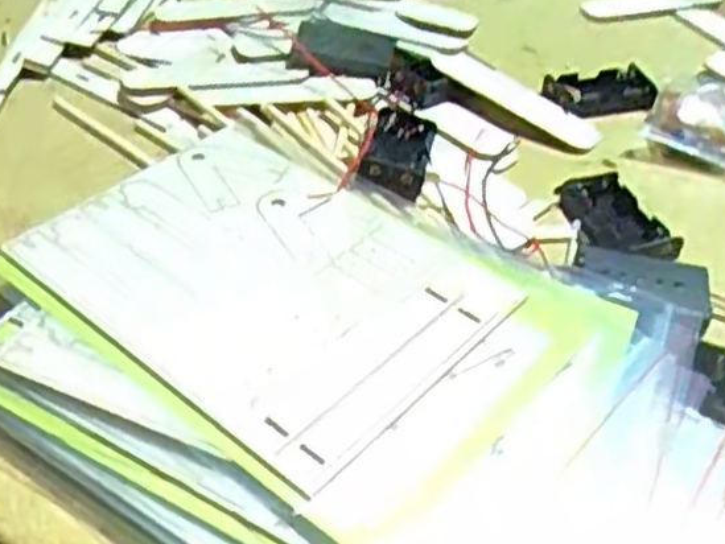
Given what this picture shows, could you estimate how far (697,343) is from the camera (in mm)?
350

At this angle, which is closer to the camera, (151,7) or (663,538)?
(663,538)

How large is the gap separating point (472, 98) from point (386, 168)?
0.359 ft

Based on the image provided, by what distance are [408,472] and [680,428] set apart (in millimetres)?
108

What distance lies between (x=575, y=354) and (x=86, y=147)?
0.901 feet

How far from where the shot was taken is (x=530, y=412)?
0.307 meters

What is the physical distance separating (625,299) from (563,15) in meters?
0.293

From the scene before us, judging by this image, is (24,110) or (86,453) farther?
(24,110)

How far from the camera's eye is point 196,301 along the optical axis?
34.0 cm

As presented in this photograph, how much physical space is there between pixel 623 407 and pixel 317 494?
0.392ft

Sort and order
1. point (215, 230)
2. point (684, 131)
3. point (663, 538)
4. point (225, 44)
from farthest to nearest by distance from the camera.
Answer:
point (225, 44), point (684, 131), point (215, 230), point (663, 538)

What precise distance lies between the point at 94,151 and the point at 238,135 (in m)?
0.079

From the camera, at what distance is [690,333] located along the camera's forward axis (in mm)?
353

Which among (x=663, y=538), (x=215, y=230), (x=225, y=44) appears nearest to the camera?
(x=663, y=538)

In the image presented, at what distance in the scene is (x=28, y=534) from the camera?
0.288 m

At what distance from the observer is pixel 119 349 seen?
0.316 meters

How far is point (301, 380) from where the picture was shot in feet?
1.004

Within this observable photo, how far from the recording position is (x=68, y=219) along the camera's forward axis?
36.9 cm

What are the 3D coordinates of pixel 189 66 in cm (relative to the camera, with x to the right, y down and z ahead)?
(-10.2, -12.1, 50.0)

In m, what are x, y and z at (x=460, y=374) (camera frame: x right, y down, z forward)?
(0.036, 0.038, 0.317)

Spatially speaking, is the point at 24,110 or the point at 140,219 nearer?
the point at 140,219

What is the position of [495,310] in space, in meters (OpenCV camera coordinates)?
(0.053, 0.016, 0.342)

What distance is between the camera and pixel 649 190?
0.435 metres
